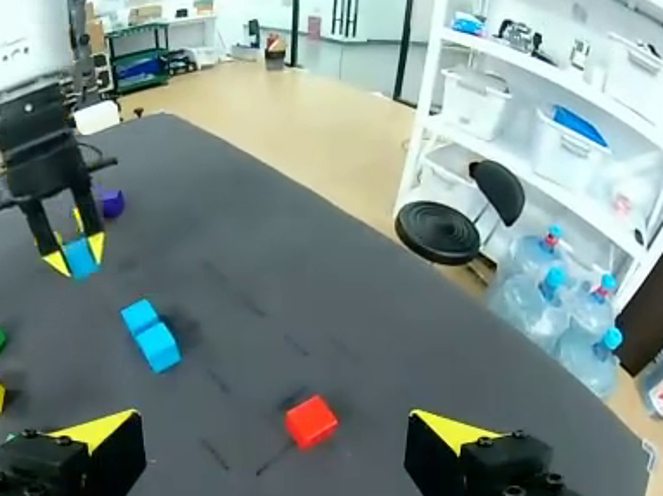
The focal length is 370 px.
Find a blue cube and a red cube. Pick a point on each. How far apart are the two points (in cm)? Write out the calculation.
Blue cube: at (156, 343), depth ≈ 32.3 cm
Red cube: at (308, 422), depth ≈ 27.6 cm
Difference across the image ≈ 14.9 cm
Depth difference = 32.3 - 27.6 = 4.7 cm
Straight-line distance = sqrt(difference across the image^2 + depth difference^2) = sqrt(14.9^2 + 4.7^2) = 15.6 cm
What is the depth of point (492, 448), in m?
0.068
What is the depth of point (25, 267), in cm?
42.6
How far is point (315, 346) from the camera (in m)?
0.364
